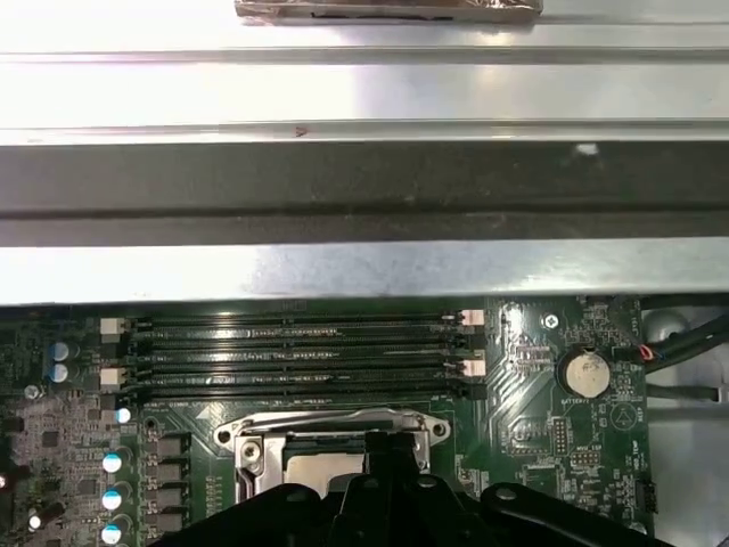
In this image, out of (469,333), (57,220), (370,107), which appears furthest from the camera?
(370,107)

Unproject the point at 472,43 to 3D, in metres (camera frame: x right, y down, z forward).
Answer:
(0.058, -0.124, 0.237)

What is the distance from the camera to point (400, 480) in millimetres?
120

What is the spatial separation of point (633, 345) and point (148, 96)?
265 mm

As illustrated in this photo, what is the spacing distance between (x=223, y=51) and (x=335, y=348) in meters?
0.164

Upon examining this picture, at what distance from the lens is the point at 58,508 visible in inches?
7.45

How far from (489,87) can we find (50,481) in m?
0.278

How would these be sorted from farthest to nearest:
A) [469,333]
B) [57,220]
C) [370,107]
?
[370,107]
[469,333]
[57,220]

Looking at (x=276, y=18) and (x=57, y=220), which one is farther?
(x=276, y=18)

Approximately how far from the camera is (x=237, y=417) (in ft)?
0.643

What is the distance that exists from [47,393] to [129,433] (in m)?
0.040

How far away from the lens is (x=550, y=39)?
0.238 m

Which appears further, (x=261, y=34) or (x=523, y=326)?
(x=261, y=34)

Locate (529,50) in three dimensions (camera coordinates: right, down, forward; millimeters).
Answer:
(89, -121, 238)

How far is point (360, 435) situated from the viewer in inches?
7.56

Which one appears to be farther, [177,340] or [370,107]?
[370,107]

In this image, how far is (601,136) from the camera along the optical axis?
0.769 ft

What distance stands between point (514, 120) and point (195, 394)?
204 mm

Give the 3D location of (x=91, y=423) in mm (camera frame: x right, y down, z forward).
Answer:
(-117, 63, 194)

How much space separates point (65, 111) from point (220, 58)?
83 millimetres

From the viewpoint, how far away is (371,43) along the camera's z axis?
23.5 cm

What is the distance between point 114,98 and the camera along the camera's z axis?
229 millimetres

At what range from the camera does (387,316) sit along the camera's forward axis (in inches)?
7.86
